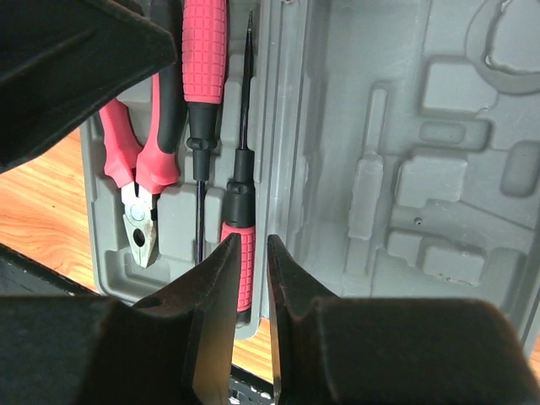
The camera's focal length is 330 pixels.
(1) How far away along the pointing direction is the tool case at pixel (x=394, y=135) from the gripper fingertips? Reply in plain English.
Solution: Only counting the approach direction, the tool case at pixel (x=394, y=135) is forward of the fingertip plane by 0.045 meters.
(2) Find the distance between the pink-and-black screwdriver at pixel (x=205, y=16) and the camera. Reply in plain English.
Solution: The pink-and-black screwdriver at pixel (x=205, y=16) has a depth from the camera of 0.157 meters.
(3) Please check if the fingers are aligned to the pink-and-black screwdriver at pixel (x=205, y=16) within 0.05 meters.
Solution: No
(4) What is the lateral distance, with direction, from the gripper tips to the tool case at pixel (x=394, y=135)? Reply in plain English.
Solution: The off-center distance of the tool case at pixel (x=394, y=135) from the gripper centerline is 0.068 meters right.
